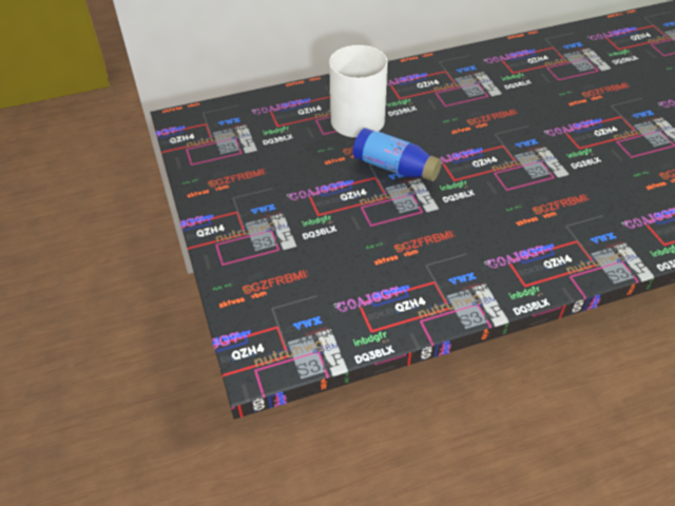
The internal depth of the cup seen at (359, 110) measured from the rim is 0.095 meters.
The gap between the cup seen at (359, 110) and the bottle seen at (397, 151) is 0.021 meters.
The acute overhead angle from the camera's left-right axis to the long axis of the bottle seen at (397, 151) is 30 degrees.
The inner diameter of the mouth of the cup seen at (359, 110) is 0.075 meters.
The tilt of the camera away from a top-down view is 41 degrees.
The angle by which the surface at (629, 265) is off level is 0 degrees.
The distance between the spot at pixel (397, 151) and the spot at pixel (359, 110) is 0.091 meters.
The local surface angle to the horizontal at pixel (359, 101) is 90 degrees.
